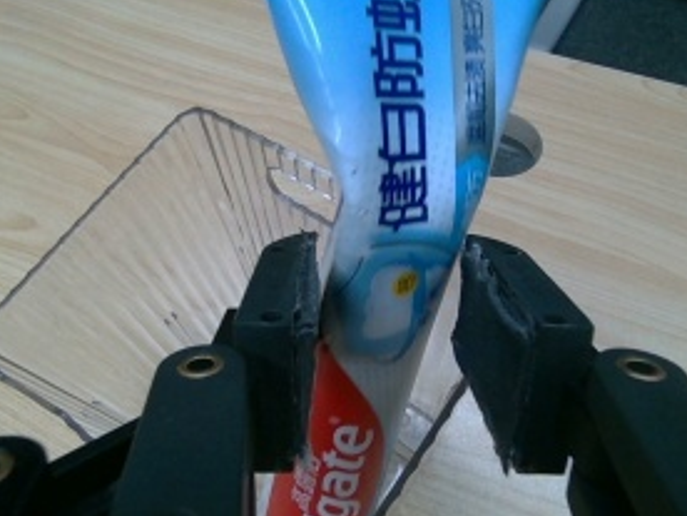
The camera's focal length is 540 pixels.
> So how far away from us is point 140,66 in this picture?
A) 20.7 cm
B) 35.7 cm
B) 35.7 cm
> Say the depth of point 83,484.
A) 2.7 cm
B) 4.1 cm
C) 6.5 cm
C) 6.5 cm
> Tell me the distance between point 434,233 and point 406,430.
A) 6.6 cm
B) 14.5 cm
B) 14.5 cm
> Let me know whether point 406,430 is farther from the camera than 39 cm.
A) Yes
B) No
B) No
> what is distance of point 53,512 to the camera
A) 11.9 cm
B) 45.6 cm
C) 6.1 cm
D) 23.3 cm
C) 6.1 cm
> What's the z-distance of point 506,405 from the camera?
A) 14.0 cm
B) 8.3 cm
C) 2.9 cm
D) 4.9 cm
B) 8.3 cm
